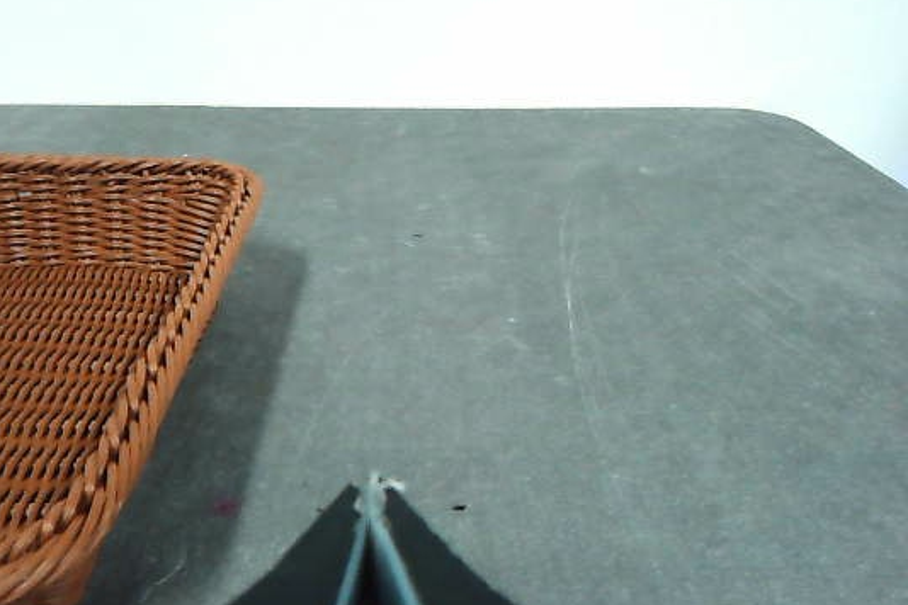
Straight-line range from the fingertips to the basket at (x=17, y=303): 12.3 in.
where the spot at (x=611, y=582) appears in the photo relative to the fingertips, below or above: Below.
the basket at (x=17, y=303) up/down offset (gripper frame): Down: 1.7 in.
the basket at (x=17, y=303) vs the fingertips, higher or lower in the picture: Higher.
